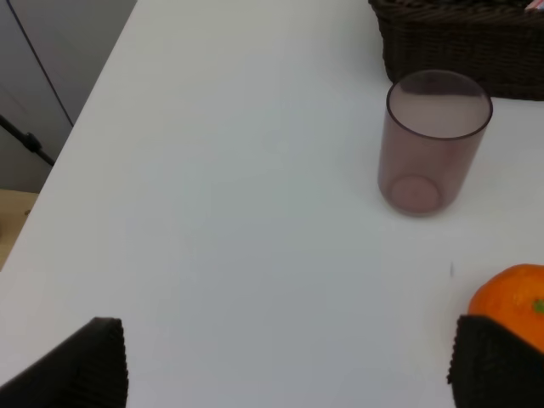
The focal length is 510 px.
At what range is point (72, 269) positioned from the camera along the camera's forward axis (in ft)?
1.23

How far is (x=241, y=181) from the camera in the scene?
1.377 feet

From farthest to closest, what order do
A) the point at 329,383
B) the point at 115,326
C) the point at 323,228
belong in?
the point at 323,228 → the point at 329,383 → the point at 115,326

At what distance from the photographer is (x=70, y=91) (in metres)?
1.05

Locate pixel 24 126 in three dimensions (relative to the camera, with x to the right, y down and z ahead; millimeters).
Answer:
(-536, -172, 1105)

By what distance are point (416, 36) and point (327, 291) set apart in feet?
0.66

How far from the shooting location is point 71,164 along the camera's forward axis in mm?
429

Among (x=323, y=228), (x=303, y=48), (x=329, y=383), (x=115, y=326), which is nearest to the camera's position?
(x=115, y=326)

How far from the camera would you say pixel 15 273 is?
1.224 ft

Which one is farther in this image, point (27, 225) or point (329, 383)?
point (27, 225)

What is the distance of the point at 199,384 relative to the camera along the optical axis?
0.33 metres

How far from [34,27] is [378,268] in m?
0.82

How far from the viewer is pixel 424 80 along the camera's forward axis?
13.61 inches

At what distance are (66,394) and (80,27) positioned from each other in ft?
3.11

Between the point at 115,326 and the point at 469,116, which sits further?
the point at 469,116

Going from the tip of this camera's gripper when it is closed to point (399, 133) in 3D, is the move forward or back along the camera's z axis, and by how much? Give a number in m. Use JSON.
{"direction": "forward", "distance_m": 0.200}

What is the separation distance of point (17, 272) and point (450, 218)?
0.32 meters

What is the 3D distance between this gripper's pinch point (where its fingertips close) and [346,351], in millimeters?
226

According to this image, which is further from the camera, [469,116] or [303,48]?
[303,48]

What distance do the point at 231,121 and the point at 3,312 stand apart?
0.23 meters

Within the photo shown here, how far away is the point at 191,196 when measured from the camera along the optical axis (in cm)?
41.1

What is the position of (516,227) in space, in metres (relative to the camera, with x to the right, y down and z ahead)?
(0.175, 0.015, 0.380)

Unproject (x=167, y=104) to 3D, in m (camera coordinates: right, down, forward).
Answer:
(-0.099, -0.092, 0.468)

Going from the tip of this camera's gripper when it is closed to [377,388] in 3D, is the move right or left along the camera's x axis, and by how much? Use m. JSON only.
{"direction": "right", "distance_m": 0.059}

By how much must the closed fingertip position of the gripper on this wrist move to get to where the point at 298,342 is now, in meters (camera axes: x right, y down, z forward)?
(0.011, 0.060, 0.218)

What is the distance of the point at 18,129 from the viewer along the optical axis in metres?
1.11

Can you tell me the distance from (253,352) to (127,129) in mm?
229
